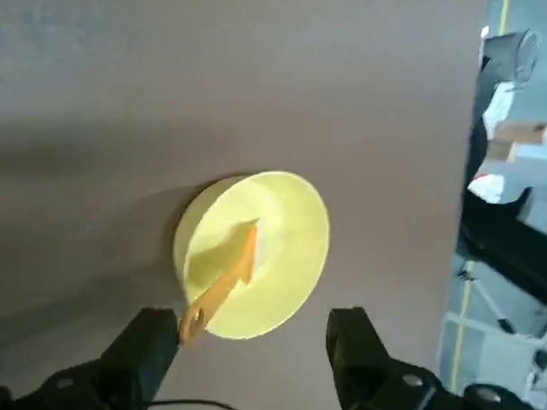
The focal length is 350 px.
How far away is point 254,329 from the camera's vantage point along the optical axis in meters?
0.252

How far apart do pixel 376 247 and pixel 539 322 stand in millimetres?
4860

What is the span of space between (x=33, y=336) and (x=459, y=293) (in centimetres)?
270.7

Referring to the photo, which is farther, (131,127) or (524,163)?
(524,163)

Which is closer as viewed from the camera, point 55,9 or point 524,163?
point 55,9

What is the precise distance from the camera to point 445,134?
1.439 ft

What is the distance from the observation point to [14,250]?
18.7 cm

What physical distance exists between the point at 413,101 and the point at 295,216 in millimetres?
208

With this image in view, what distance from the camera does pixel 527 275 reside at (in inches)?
32.80

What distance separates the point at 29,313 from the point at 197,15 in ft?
0.663

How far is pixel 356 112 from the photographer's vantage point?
32.8 centimetres

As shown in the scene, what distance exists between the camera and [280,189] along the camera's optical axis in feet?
0.864

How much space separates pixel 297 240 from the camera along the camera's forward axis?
286 mm

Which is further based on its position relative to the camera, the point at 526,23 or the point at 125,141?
the point at 526,23

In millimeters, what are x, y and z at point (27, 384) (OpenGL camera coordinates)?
(-145, -106, -207)

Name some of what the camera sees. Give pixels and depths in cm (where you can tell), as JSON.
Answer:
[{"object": "yellow bowl", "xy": [292, 278], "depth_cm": 28.2}, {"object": "brush", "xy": [222, 292]}]

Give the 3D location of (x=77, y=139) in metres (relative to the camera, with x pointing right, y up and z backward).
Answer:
(-0.108, 0.036, -0.194)

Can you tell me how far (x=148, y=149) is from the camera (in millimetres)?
218
